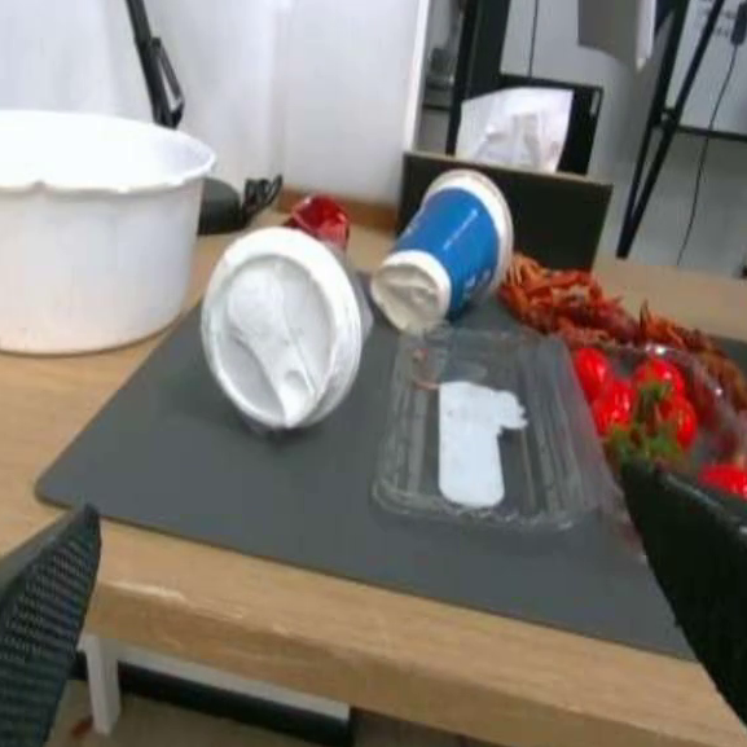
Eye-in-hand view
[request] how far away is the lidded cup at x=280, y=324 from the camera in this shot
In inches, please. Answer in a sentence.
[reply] In this image, the depth of the lidded cup at x=280, y=324 is roughly 13.5 inches.
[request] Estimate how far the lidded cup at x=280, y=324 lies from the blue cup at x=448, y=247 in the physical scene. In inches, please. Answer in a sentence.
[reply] Taking depth into account, the blue cup at x=448, y=247 and the lidded cup at x=280, y=324 are 8.4 inches apart.
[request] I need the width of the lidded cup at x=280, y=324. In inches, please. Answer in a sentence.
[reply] The true width of the lidded cup at x=280, y=324 is 3.6 inches.
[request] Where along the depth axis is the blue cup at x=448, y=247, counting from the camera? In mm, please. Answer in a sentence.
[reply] Seen from the camera, the blue cup at x=448, y=247 lies at a depth of 499 millimeters.
